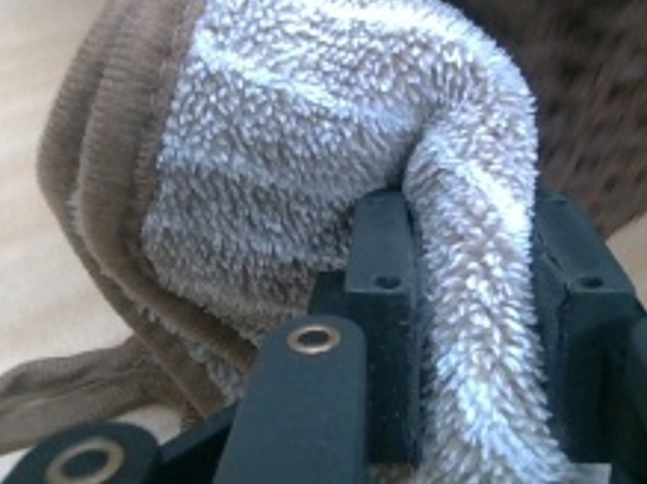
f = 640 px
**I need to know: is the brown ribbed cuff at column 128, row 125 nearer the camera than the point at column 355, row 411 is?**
Nope

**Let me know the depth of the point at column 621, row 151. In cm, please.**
16.3 centimetres from the camera.

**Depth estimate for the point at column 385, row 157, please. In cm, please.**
Looks like 9.5 centimetres.

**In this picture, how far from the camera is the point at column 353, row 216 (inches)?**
Its depth is about 3.9 inches.

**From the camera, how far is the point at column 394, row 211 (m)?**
Estimated at 0.093 metres.

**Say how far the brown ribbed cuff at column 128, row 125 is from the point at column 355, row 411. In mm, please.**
Around 55 millimetres.

